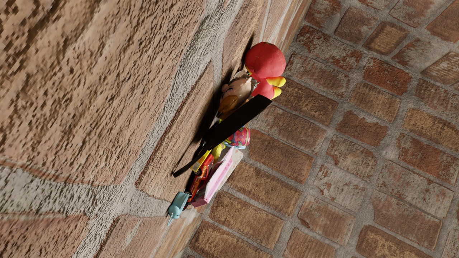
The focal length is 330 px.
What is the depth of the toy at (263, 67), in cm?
104.3
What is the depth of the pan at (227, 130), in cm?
90.0
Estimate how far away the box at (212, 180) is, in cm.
124.2
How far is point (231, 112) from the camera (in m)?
1.03
